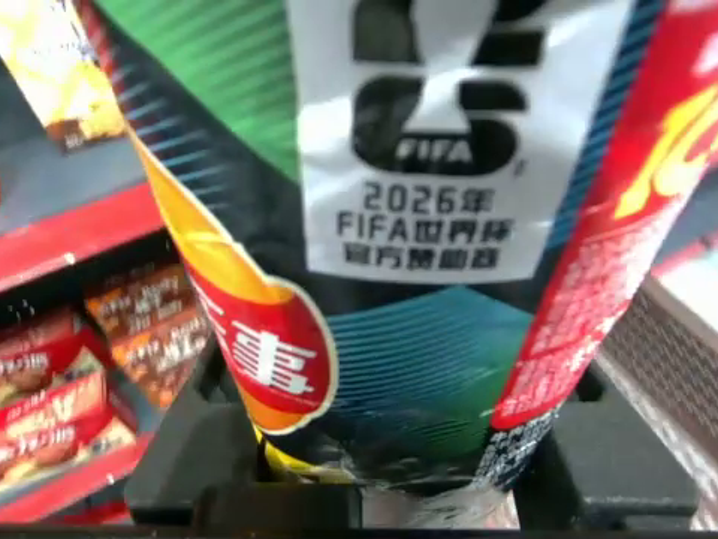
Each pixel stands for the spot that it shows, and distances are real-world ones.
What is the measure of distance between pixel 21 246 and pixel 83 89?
0.499ft

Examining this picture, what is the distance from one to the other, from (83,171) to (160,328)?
9.65 inches

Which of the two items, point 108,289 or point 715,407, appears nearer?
point 715,407

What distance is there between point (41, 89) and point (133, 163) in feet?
0.315

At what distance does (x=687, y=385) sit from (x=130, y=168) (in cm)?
54.0

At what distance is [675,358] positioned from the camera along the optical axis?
0.429 metres

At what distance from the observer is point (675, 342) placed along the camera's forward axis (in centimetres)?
42.7

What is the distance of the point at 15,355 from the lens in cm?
69.0

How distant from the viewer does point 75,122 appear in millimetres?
452

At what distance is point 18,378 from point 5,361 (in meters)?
0.032

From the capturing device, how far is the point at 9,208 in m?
0.429

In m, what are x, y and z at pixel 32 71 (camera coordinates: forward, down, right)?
(0.410, -0.171, -0.281)

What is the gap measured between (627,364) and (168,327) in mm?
539

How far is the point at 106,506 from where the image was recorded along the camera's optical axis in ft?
2.382

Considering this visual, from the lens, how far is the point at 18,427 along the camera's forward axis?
0.616m

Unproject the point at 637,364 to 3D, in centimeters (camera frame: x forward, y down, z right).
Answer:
(46.6, 9.1, 26.6)

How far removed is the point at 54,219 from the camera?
0.425m

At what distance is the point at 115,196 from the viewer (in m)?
0.442

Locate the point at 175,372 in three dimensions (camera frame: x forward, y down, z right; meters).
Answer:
(0.687, 0.146, -0.261)

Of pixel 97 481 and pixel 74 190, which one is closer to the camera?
pixel 74 190
